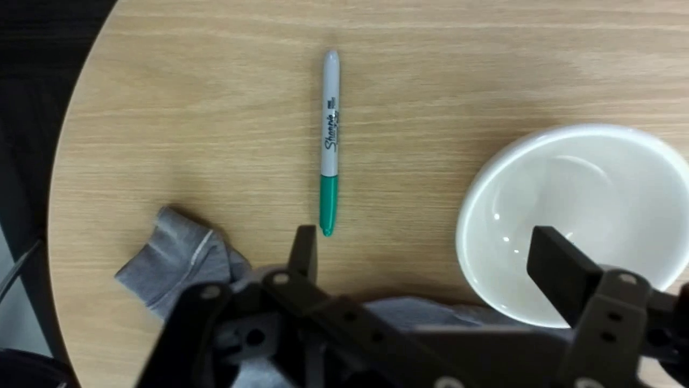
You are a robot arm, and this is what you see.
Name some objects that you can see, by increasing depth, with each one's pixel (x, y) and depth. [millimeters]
white bowl: [620, 195]; 269 mm
green sharpie marker: [330, 141]; 280 mm
gray cloth: [180, 253]; 314 mm

